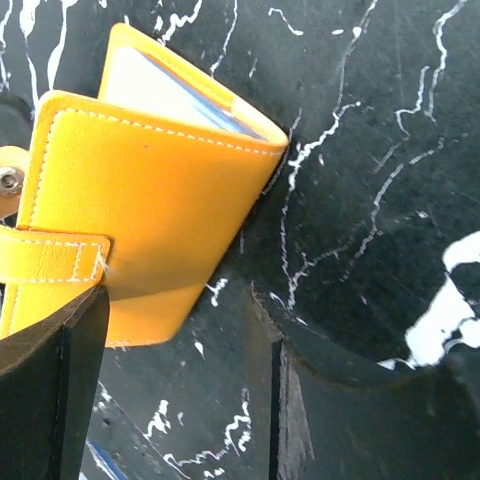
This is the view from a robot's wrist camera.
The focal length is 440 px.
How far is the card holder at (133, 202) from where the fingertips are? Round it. 4 centimetres
